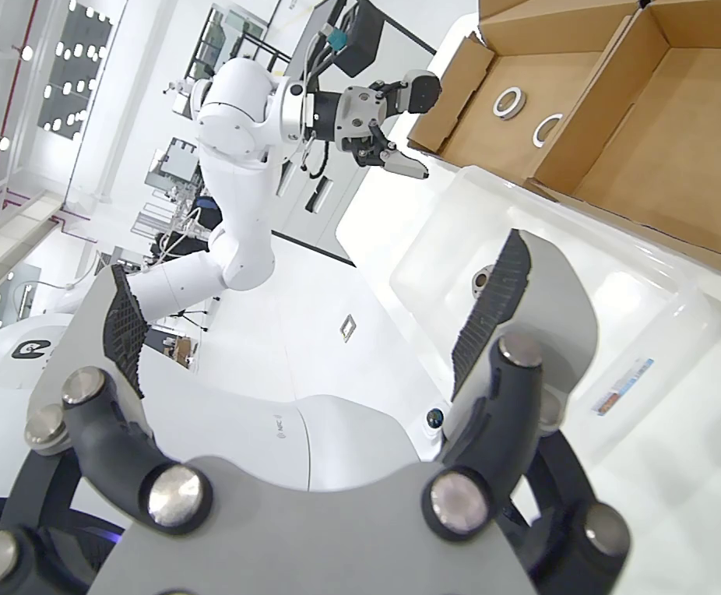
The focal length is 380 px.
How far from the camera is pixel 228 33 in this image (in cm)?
445.3

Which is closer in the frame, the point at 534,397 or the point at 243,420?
the point at 534,397

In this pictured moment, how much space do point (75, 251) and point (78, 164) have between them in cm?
132.5

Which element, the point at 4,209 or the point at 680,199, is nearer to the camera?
the point at 680,199

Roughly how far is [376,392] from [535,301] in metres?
1.853

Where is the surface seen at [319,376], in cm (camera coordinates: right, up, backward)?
(-29.3, -50.4, -242.2)

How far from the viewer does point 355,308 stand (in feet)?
7.273

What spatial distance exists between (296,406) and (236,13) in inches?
224.68

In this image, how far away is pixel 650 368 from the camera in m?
0.310

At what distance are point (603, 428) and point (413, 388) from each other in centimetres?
134.7

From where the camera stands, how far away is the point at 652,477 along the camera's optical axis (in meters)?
0.332

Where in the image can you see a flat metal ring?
(511, 103)

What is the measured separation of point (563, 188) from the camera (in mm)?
450

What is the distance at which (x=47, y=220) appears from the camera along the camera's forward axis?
4933 millimetres

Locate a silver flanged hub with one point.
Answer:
(482, 280)

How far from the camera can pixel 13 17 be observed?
3713 mm

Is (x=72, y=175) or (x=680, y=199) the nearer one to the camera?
(x=680, y=199)

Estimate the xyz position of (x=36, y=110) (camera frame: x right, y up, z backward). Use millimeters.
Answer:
(-4725, 2654, -4517)

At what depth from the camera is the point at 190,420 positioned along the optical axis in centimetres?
42.8
